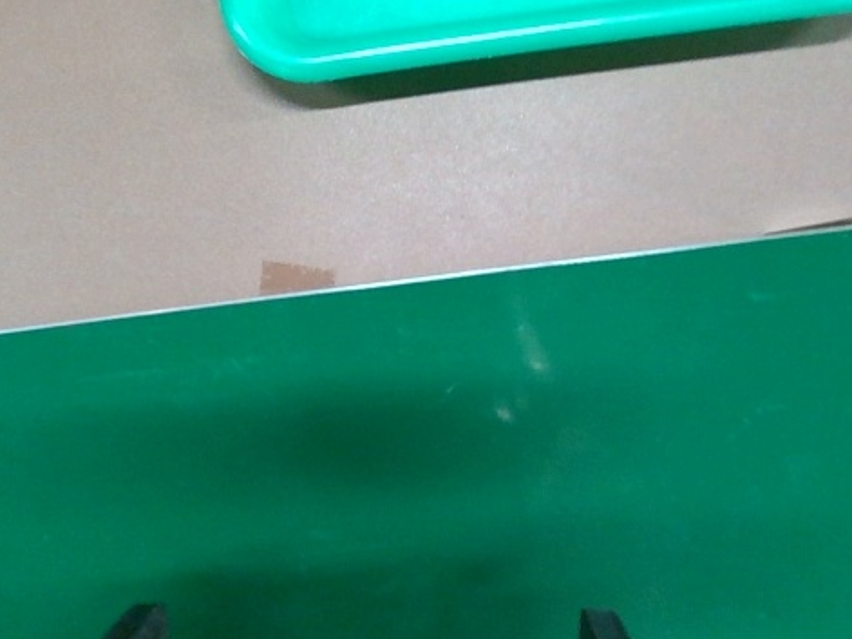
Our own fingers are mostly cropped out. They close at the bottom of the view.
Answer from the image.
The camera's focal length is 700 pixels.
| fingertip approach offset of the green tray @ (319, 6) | 12.2 centimetres. |
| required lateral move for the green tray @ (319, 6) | Left. |
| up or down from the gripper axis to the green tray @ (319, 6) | Up. |
